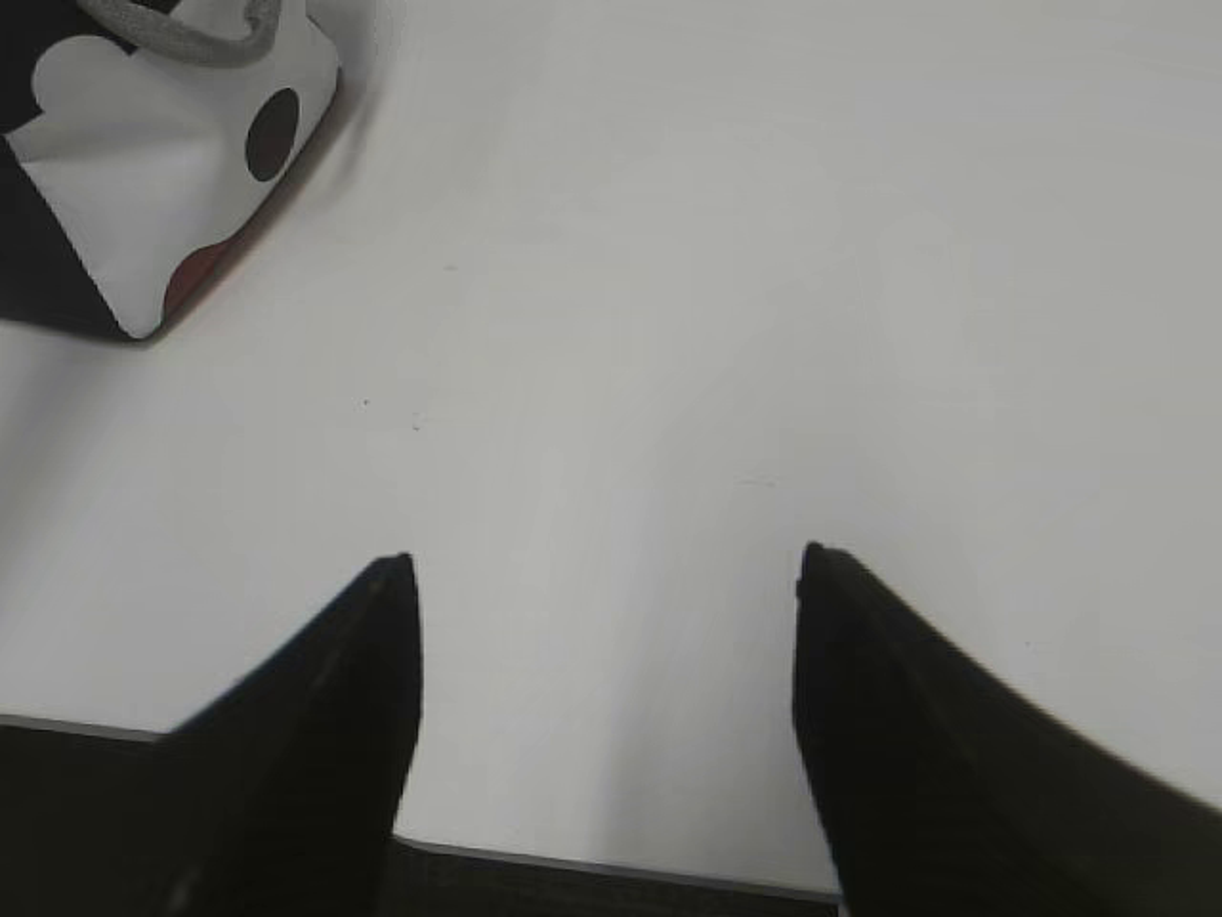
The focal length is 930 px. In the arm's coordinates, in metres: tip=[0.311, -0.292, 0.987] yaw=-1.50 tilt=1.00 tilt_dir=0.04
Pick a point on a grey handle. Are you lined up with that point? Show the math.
Grey handle: at (188, 39)
Where the gripper would land if lowered vertically: (565, 872)
Error right in the image ≈ -0.153 m
Error up in the image ≈ 0.291 m
Image right, in the arm's axes = (cos(yaw), sin(yaw)) = (cos(-1.50), sin(-1.50)) = (0.071, -0.997)
Image up, in the arm's axes = (-sin(yaw), cos(yaw)) = (0.997, 0.071)
Move = error right × image right + error up × image up = -0.153 × (0.071, -0.997) + 0.291 × (0.997, 0.071) = (0.279, 0.173) m
Goal = tip + move = (0.311, -0.292) + (0.279, 0.173) = (0.590, -0.119) m
Distance to move = √(0.279² + 0.173²) = 0.328 m
Lined up (within 0.02 m)? 0.328 ≥ 0.02, so no
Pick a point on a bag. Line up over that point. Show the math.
Bag: at (155, 115)
Where the gripper would land if lowered vertically: (565, 872)
Error right in the image ≈ -0.175 m
Error up in the image ≈ 0.285 m
Image right, in the arm's axes = (cos(yaw), sin(yaw)) = (cos(-1.50), sin(-1.50)) = (0.071, -0.997)
Image up, in the arm's axes = (-sin(yaw), cos(yaw)) = (0.997, 0.071)
Move = error right × image right + error up × image up = -0.175 × (0.071, -0.997) + 0.285 × (0.997, 0.071) = (0.272, 0.195) m
Goal = tip + move = (0.311, -0.292) + (0.272, 0.195) = (0.583, -0.097) m
Distance to move = √(0.272² + 0.195²) = 0.335 m
Lined up before the move (within 0.02 m)? 0.335 ≥ 0.02, so no
